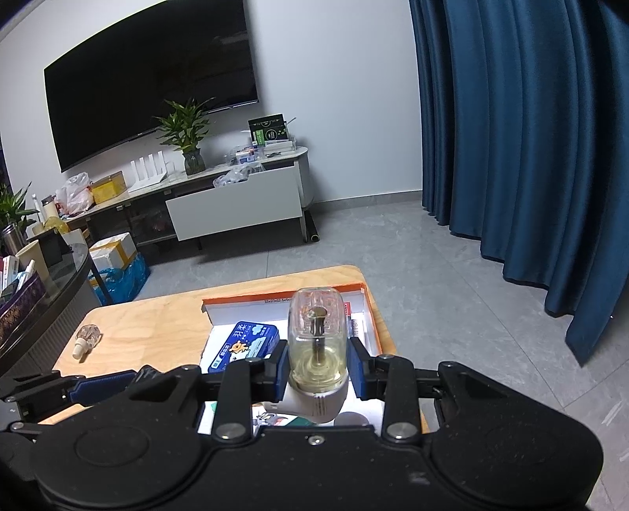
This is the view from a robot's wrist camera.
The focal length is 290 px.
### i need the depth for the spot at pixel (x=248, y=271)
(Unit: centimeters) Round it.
130 cm

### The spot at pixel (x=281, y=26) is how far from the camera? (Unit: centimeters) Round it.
113 cm

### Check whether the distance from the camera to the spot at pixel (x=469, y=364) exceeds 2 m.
No

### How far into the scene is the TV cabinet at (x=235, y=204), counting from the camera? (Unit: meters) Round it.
1.21 m

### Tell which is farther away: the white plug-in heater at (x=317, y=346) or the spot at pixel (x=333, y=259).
The spot at pixel (x=333, y=259)

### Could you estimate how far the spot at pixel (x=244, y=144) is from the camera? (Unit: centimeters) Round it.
150 cm

